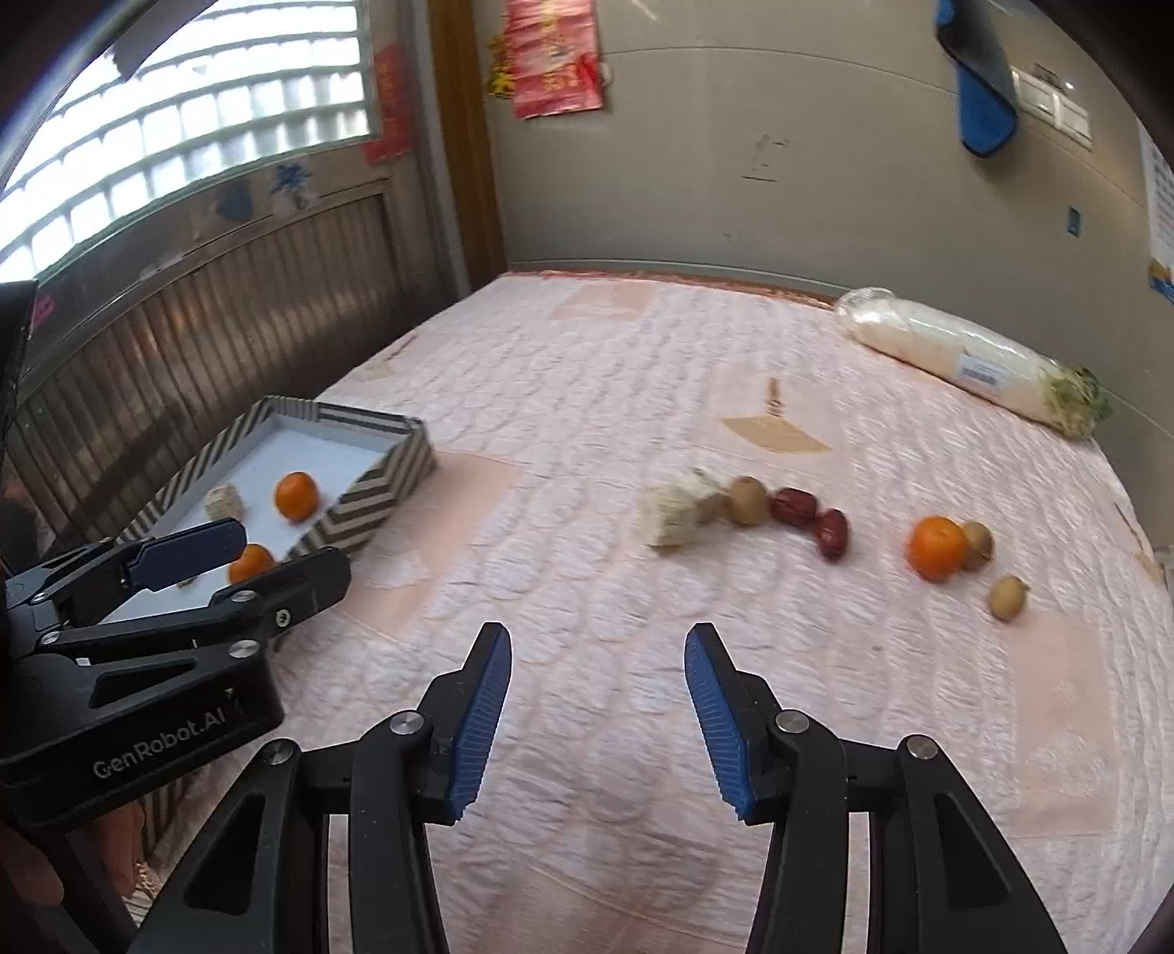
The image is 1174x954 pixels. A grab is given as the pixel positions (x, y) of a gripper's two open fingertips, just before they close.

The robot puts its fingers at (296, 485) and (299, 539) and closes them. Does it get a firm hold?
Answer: Yes

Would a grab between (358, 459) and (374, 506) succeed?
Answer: No

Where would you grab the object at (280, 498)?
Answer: [[265, 522], [342, 491]]

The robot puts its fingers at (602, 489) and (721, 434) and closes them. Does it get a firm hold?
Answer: No

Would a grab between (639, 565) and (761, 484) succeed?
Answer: Yes

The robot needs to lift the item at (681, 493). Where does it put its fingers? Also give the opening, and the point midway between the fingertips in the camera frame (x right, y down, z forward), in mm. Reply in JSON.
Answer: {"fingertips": [[729, 472], [743, 550]], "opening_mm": 59, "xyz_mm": [77, -7, 229]}

